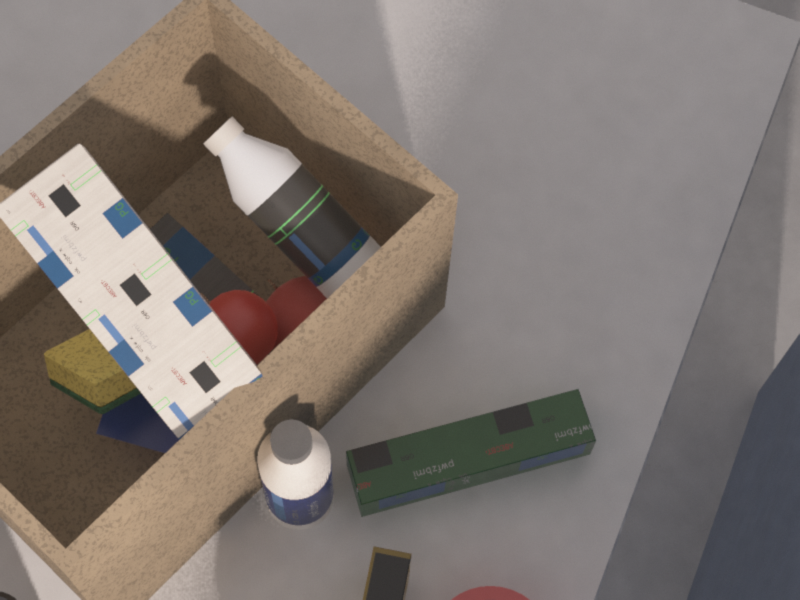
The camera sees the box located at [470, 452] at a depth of 1.27 metres.
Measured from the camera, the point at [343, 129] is 1.19 metres away.
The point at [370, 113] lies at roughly 1.42 metres from the camera.
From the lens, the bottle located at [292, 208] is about 1.19 metres away.
